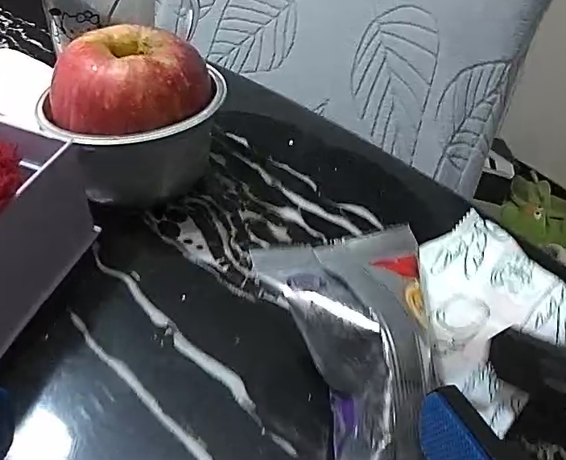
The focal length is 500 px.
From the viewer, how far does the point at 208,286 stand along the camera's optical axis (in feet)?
0.737

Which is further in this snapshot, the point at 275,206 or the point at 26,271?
the point at 275,206

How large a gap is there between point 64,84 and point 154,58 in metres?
0.044

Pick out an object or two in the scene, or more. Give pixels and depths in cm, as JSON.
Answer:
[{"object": "silver bag", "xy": [368, 407], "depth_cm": 14.8}, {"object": "white bag", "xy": [497, 294], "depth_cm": 17.9}, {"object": "metal bowl", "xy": [134, 133], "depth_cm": 20.8}]

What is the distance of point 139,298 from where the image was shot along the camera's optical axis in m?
0.215

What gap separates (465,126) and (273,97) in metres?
0.169

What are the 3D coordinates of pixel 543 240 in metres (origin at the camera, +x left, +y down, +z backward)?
(-0.762, 0.026, -1.297)

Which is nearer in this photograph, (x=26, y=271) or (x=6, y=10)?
(x=26, y=271)

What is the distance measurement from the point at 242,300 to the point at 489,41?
298 mm

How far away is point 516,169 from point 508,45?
1.288m

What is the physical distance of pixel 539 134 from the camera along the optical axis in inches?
56.12

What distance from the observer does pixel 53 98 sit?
213 millimetres

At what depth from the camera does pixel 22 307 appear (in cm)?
19.1

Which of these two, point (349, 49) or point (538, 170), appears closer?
point (349, 49)

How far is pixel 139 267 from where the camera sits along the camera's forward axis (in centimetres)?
22.8

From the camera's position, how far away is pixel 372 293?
0.157 metres

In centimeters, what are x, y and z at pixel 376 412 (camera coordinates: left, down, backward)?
(-3.0, 5.5, -14.2)

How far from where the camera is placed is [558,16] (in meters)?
1.184
